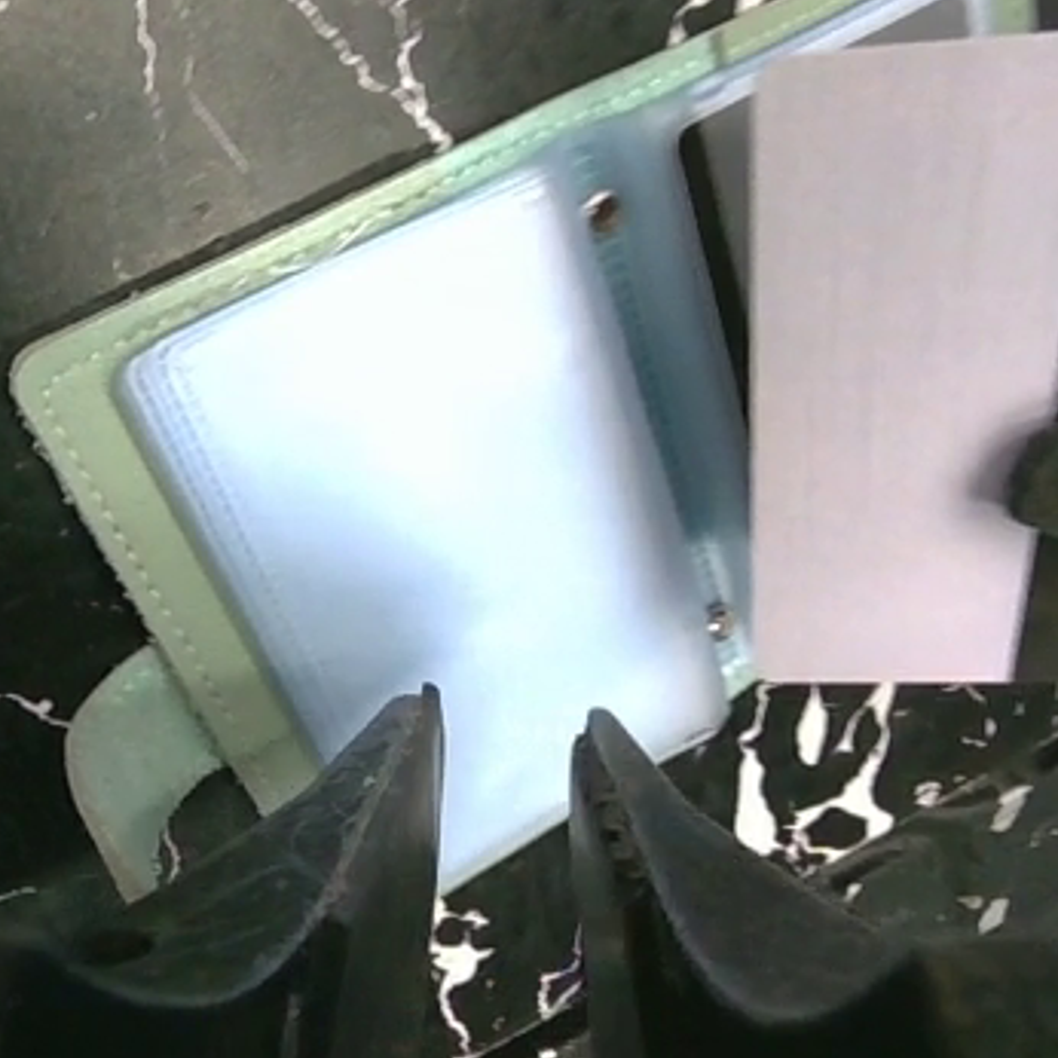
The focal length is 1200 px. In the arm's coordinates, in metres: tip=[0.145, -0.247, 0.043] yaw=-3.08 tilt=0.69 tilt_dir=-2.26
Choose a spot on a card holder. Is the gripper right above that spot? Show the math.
Card holder: at (389, 420)
Going straight down, the gripper lands at: (421, 655)
Error right in the picture ≈ -0.004 m
Error up in the picture ≈ 0.034 m
Picture right, in the arm's axes = (cos(yaw), sin(yaw)) = (cos(-3.08), sin(-3.08)) = (-0.998, -0.062)
Picture up, in the arm's axes = (-sin(yaw), cos(yaw)) = (0.062, -0.998)
Move = error right * picture right + error up * picture up = -0.004 * (-0.998, -0.062) + 0.034 * (0.062, -0.998) = (0.006, -0.034) m
Target = tip + move = (0.145, -0.247) + (0.006, -0.034) = (0.151, -0.281) m
Length of the move = sqrt(0.006^2 + (-0.034)^2) = 0.035 m
Lined up (within 0.02 m)? 0.035 >= 0.02, so no
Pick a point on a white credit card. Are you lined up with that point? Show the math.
White credit card: at (906, 356)
Going straight down, the gripper lands at: (421, 655)
Error right in the picture ≈ 0.042 m
Error up in the picture ≈ 0.046 m
Picture right, in the arm's axes = (cos(yaw), sin(yaw)) = (cos(-3.08), sin(-3.08)) = (-0.998, -0.062)
Picture up, in the arm's axes = (-sin(yaw), cos(yaw)) = (0.062, -0.998)
Move = error right * picture right + error up * picture up = 0.042 * (-0.998, -0.062) + 0.046 * (0.062, -0.998) = (-0.039, -0.049) m
Target = tip + move = (0.145, -0.247) + (-0.039, -0.049) = (0.106, -0.296) m
Length of the move = sqrt((-0.039)^2 + (-0.049)^2) = 0.063 m
Lined up (within 0.02 m)? 0.063 >= 0.02, so no
